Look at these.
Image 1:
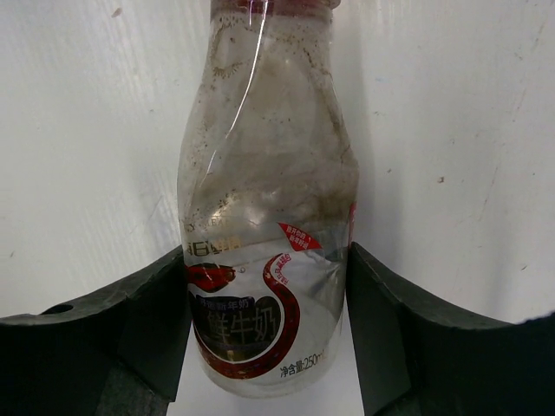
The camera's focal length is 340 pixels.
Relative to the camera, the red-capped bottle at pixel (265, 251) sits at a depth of 107 millimeters.
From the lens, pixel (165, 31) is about 123 millimeters away.
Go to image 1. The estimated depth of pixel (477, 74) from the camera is 127 millimeters.
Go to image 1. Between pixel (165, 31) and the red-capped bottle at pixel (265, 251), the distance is 88 millimeters.
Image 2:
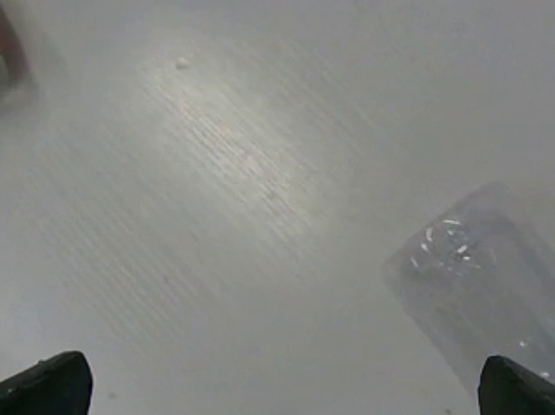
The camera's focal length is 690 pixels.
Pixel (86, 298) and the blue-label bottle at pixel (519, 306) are 208 millimeters apart.
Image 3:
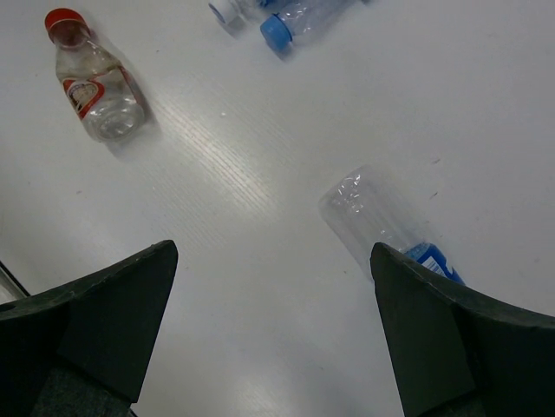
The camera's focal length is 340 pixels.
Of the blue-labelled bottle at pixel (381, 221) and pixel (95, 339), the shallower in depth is pixel (95, 339).
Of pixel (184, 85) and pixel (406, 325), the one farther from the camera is pixel (184, 85).
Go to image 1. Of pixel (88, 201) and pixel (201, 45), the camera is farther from pixel (88, 201).
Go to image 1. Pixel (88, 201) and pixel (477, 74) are 169 millimeters apart.
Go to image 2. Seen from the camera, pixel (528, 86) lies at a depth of 321 millimeters.
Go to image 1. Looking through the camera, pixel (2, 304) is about 175 millimeters away.
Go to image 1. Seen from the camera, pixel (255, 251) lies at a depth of 106 millimeters.
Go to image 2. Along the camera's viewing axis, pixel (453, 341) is 308 millimeters out.
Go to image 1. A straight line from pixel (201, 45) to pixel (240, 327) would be 101 millimeters long.
